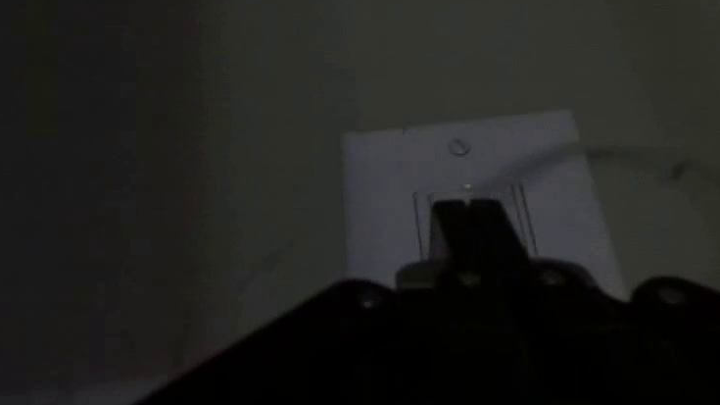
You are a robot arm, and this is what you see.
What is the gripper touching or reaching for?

a light switch

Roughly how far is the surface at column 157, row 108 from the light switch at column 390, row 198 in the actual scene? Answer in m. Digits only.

0.095

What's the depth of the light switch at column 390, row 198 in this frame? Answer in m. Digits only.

0.235

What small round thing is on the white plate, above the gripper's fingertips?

a screw

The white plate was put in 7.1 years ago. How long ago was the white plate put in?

7.1 years ago

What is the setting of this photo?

It is a dimly lit place, facing a plain wall.

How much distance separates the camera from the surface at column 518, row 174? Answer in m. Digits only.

0.239

